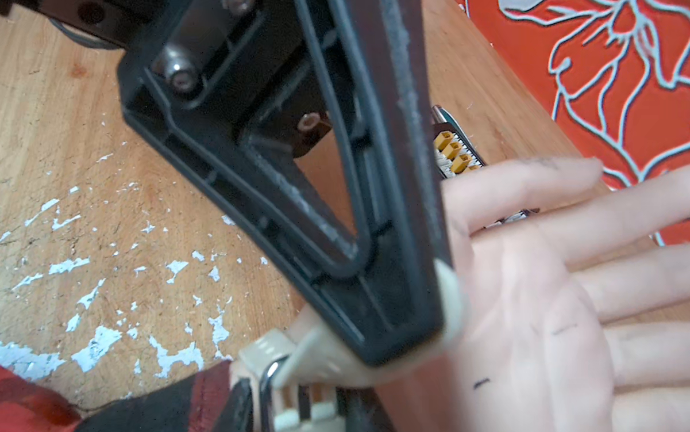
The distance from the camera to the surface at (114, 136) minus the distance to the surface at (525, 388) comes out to 13.4 centimetres.
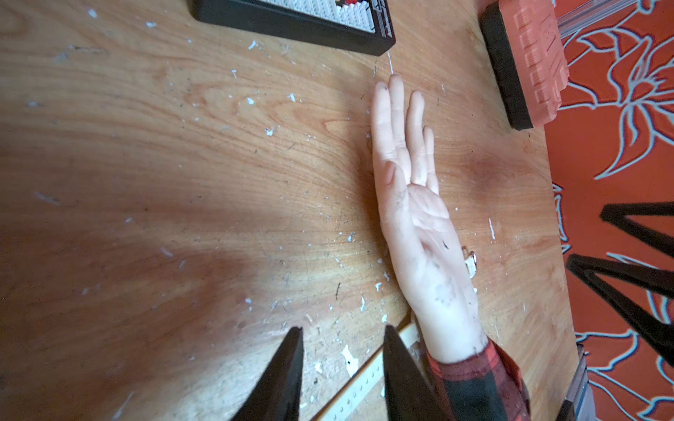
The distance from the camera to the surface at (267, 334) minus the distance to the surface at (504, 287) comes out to -19.1 centimetres.
